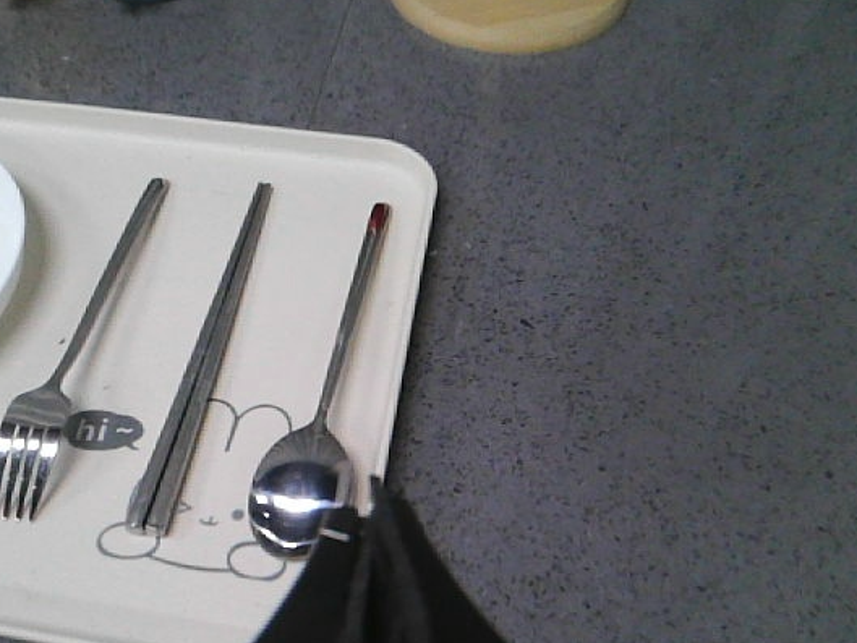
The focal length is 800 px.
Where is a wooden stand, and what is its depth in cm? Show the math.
Position in the image: (483, 13)
Edge pixels: (402, 15), (619, 15)
Apparent size = 619 - 402 = 217 px
Physical size ≈ 12.9 cm
Distance from the camera = focal length · physical size / apparent size = 800 · 12.9 / 217 = 47.6 cm
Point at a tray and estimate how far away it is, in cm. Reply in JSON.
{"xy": [185, 600], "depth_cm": 26.7}
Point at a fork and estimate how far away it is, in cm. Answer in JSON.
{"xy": [26, 442], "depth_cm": 29.3}
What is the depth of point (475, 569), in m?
0.274
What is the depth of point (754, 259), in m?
0.362
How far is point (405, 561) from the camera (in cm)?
9.4
